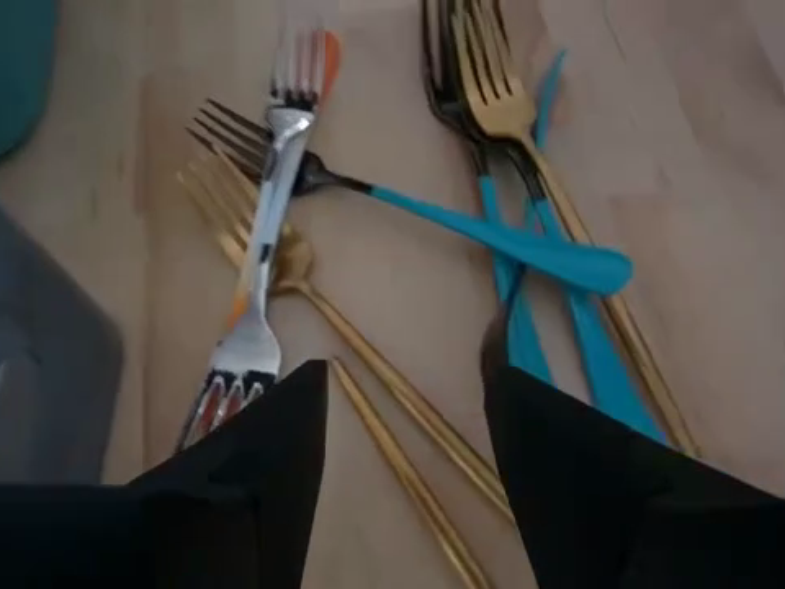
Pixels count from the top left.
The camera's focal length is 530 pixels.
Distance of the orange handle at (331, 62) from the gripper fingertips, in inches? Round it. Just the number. 7
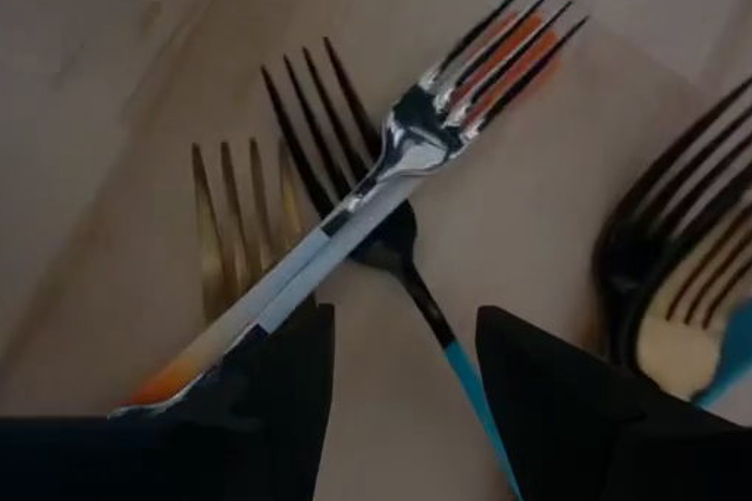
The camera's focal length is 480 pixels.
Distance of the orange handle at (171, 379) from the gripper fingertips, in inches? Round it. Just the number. 2
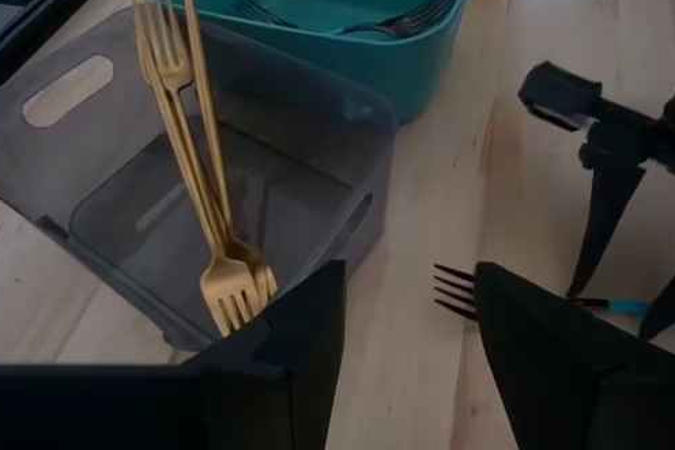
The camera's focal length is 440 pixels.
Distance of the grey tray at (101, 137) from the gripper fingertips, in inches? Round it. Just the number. 10
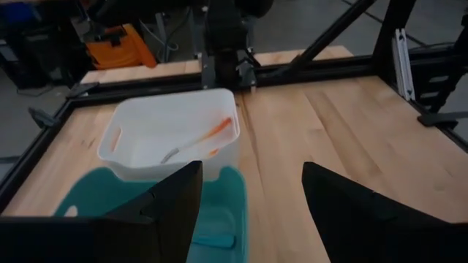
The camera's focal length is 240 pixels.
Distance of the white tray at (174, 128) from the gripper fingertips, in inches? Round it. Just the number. 14
